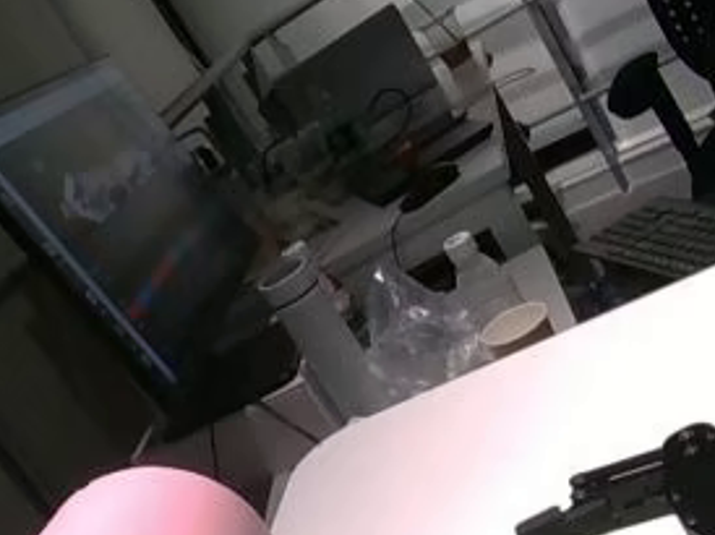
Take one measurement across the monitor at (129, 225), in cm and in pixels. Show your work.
True size ≈ 35.7 cm
Edge pixels: (17, 98), (219, 327)
Size in the image = √((219 - 17)² + (327 - 98)²) = 305 px
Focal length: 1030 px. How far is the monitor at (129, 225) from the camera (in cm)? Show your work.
Depth = focal length · true size / size in the image = 1030 · 35.7 / 305 = 120.6 cm
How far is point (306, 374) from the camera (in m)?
1.22
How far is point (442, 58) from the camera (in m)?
2.13
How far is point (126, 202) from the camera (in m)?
1.25
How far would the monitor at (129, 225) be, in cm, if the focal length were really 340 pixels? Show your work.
Depth = focal length · true size / size in the image = 340 · 35.7 / 305 = 39.8 cm
